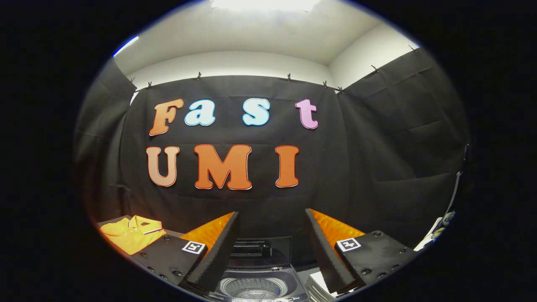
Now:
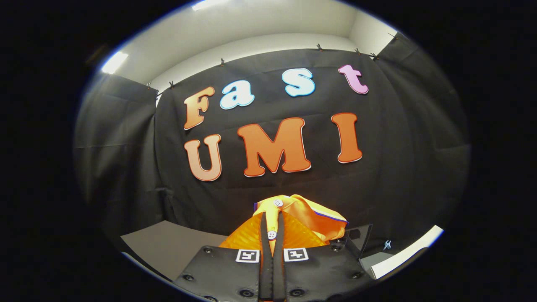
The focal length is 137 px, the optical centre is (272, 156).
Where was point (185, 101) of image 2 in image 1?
[156, 107]
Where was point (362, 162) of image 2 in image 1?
[298, 188]
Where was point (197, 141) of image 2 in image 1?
[158, 149]
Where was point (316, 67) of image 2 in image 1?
[276, 99]
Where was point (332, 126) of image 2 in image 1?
[275, 156]
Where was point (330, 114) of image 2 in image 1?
[275, 145]
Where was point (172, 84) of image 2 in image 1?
[150, 84]
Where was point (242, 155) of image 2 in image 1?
[195, 169]
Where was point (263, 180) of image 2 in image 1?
[210, 193]
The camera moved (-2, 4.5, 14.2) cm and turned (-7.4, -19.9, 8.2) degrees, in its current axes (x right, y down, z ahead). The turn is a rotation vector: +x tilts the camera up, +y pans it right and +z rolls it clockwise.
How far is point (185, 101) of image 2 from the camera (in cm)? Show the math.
In image 1: (156, 107)
Lens distortion: too large to triangulate
Depth ~ 89.5 cm
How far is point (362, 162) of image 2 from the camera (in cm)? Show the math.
In image 1: (298, 188)
Lens distortion: too large to triangulate
Depth ~ 65.9 cm
